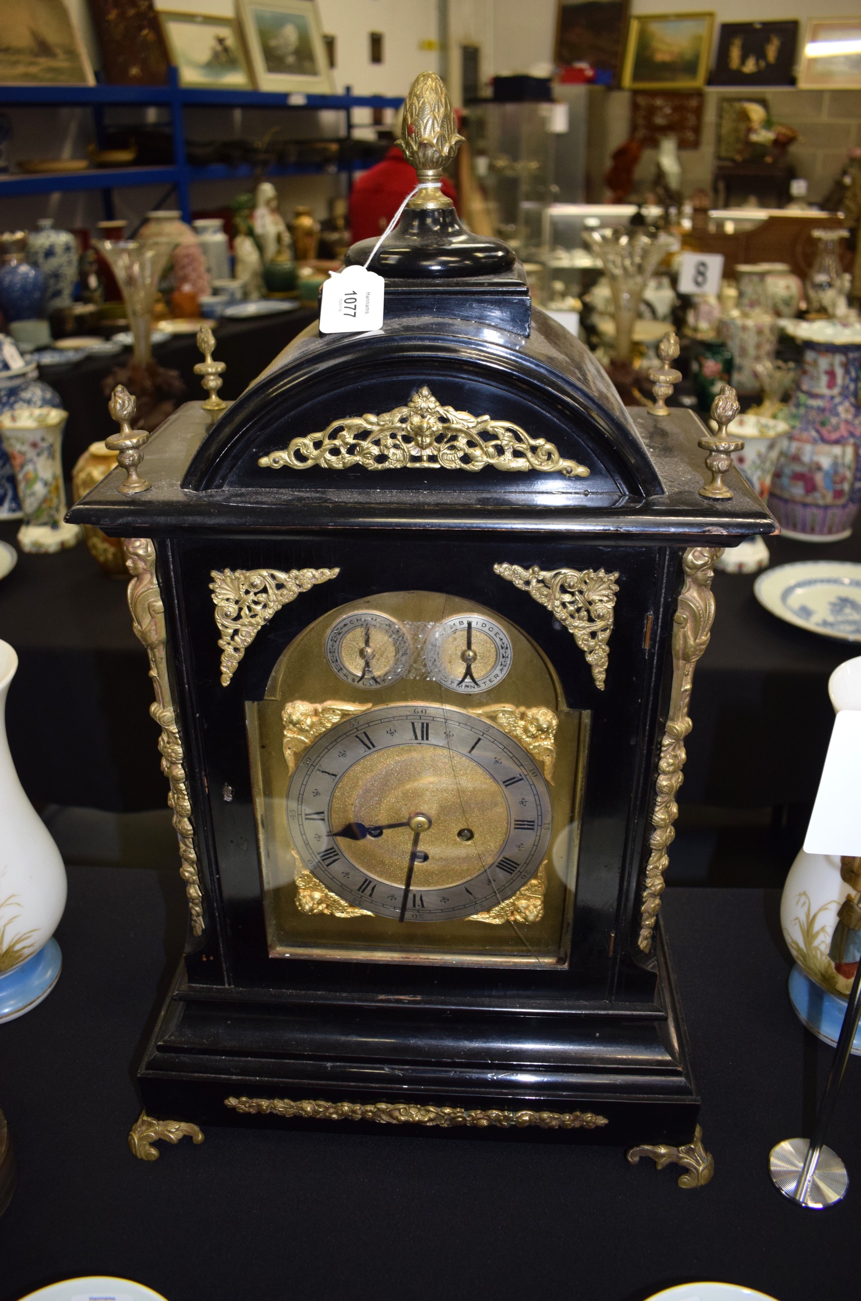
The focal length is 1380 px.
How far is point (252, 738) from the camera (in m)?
0.981
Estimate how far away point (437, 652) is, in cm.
95.1
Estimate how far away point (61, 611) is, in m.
1.475
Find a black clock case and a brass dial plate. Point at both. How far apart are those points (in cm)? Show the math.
Black clock case: pixel (427, 549), depth ≈ 91.5 cm
Brass dial plate: pixel (420, 790), depth ≈ 100.0 cm
Gap across the image ≈ 16.8 cm
Depth gap = 100.0 - 91.5 = 8.5 cm
Distance = √(gap across the image² + depth gap²) = √(16.8² + 8.5²) = 18.8 cm
